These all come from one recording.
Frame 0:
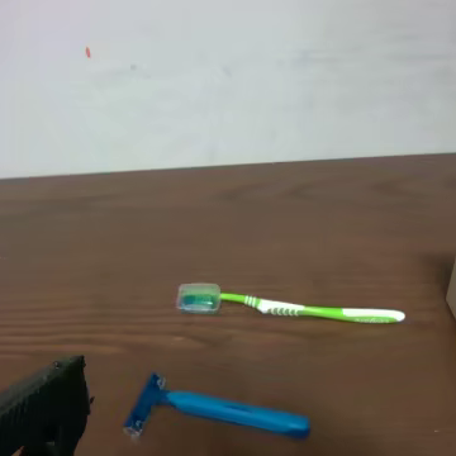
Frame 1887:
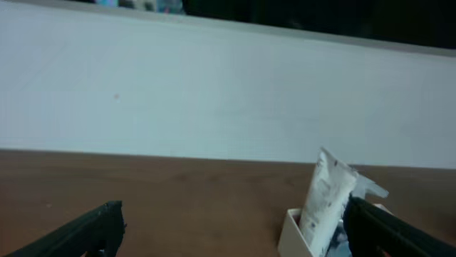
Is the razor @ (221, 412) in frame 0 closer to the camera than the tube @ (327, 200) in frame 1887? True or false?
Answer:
true
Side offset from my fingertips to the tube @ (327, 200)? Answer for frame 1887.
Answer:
5.2 in to the right
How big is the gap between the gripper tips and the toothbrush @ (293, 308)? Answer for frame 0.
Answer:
9.9 in
